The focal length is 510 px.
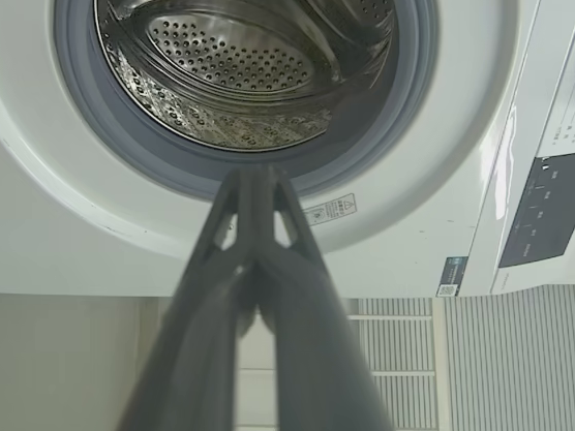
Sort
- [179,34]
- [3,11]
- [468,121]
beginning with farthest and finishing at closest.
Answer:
[179,34] > [468,121] > [3,11]

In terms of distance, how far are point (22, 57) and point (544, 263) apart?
2.021 ft

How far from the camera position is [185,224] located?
580 mm

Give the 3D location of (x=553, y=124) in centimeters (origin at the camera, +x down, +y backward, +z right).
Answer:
(-8.8, -49.0, 25.8)

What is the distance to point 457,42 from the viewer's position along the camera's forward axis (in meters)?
0.439

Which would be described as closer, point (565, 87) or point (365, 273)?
point (565, 87)

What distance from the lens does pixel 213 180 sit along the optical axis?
54.8 cm

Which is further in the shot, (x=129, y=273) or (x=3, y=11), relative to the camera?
(x=129, y=273)

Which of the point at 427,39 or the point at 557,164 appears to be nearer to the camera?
the point at 427,39

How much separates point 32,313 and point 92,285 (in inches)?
21.30

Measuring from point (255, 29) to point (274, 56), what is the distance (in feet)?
0.187

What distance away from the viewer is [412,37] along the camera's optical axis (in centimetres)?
43.9

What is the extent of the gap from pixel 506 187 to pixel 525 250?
0.111m

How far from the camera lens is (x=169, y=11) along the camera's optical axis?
0.785 meters

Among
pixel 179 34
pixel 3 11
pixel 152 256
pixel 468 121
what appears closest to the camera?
pixel 3 11

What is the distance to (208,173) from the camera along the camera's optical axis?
55.1 cm

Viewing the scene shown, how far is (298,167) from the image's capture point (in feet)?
1.793

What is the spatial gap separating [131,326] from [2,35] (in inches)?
57.47

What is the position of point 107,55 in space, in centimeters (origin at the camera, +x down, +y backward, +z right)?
(-15.6, -47.7, -17.7)

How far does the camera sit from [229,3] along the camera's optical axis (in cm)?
78.3

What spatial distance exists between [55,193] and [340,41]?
1.639 ft

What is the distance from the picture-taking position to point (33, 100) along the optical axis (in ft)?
1.555

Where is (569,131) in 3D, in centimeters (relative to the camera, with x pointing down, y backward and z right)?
(-8.3, -50.0, 27.8)
